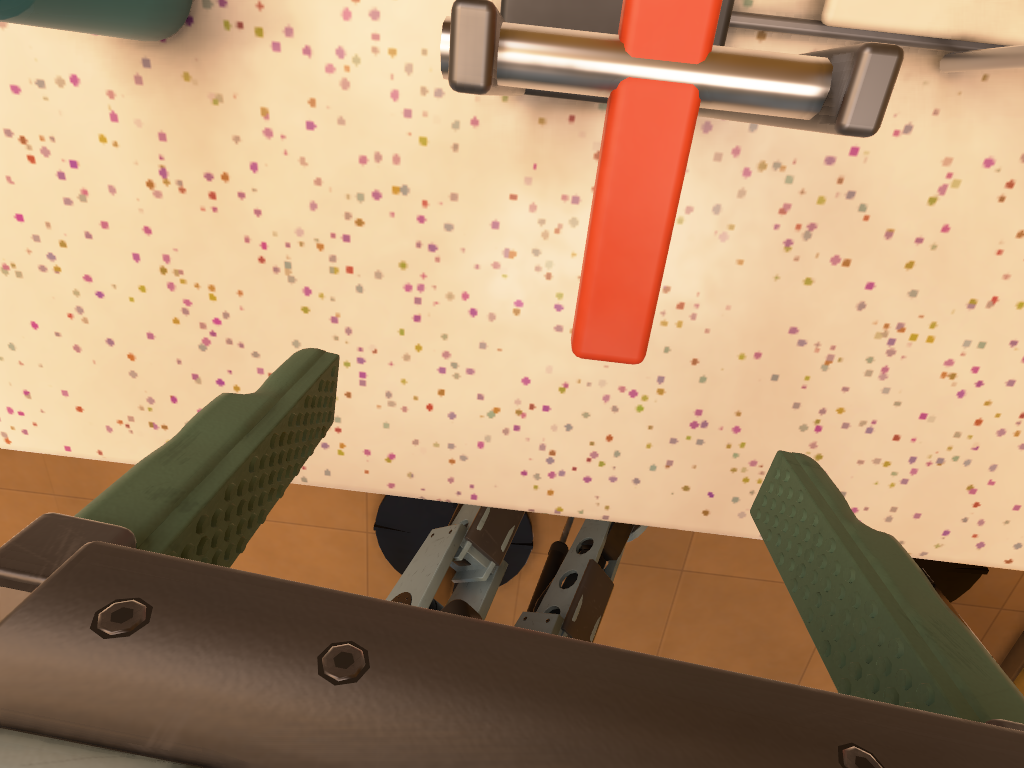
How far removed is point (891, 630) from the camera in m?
0.098

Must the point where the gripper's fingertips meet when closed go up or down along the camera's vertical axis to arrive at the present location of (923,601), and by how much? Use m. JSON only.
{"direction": "down", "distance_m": 0.025}

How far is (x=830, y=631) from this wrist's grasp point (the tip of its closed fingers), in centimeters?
7.2

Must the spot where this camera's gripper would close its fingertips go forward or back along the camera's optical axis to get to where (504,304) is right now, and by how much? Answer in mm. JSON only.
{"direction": "forward", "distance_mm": 273}

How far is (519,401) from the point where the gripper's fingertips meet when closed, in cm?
30.6

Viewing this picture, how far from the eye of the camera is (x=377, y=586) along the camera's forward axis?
1.782 m

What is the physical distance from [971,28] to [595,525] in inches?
32.20

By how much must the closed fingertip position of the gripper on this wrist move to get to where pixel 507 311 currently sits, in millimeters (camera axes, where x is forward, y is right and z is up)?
(275, -13, 65)

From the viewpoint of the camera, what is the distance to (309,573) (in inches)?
69.92

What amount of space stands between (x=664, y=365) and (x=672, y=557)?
1.368 meters

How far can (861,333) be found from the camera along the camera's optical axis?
0.418 m

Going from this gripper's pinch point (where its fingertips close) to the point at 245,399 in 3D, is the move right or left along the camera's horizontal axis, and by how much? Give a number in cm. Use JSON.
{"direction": "left", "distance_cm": 6.2}

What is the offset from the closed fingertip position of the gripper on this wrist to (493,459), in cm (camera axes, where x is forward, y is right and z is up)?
(33.0, -2.5, -4.8)

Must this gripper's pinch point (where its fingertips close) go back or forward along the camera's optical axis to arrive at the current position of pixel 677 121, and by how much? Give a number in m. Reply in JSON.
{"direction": "forward", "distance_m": 0.019}

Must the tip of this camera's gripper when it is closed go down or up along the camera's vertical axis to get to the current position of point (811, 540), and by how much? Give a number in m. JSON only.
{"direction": "down", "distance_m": 0.020}

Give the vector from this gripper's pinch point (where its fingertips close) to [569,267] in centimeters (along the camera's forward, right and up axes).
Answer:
(25.8, 2.9, 9.3)

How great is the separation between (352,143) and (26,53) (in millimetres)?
208

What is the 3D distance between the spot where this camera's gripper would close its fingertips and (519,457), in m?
0.331

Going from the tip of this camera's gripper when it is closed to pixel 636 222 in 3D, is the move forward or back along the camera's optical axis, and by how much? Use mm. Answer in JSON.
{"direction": "forward", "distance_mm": 32}

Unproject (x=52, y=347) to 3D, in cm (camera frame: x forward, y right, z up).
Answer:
(46.2, -35.6, 2.8)
